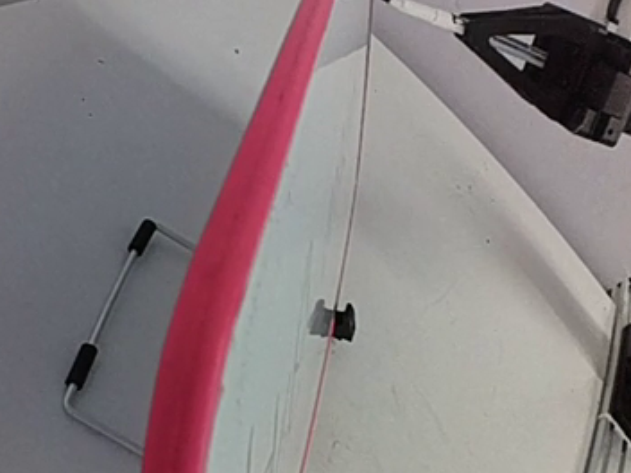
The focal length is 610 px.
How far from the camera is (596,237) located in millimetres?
855

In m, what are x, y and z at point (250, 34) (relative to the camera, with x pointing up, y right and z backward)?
(0.229, -0.069, -0.666)

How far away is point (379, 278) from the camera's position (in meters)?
0.535

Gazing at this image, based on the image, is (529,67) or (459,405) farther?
(459,405)

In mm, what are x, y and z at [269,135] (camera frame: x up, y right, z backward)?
(13, -6, -77)

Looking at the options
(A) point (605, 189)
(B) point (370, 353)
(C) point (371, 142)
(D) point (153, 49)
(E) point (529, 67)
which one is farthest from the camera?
(A) point (605, 189)

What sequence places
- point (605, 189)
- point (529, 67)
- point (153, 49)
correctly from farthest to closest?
point (605, 189)
point (153, 49)
point (529, 67)

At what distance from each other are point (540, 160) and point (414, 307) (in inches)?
17.15

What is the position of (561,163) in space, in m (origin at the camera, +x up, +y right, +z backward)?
(0.106, 0.360, -0.841)

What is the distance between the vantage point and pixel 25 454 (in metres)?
0.282

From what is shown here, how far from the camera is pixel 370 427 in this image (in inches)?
17.01

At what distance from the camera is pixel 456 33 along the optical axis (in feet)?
1.139

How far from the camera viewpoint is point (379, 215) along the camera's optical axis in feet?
1.940

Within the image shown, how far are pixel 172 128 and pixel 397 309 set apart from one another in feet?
0.806

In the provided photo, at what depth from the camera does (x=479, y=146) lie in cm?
84.1

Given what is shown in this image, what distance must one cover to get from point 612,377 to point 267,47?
0.569m

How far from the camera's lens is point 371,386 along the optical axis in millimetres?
457

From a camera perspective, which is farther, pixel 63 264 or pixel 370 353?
pixel 370 353

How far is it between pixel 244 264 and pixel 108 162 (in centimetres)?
40.4

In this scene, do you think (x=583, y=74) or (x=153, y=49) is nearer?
(x=583, y=74)

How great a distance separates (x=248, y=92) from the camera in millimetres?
592

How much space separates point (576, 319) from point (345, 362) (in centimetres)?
41.1

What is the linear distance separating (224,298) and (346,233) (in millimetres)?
486
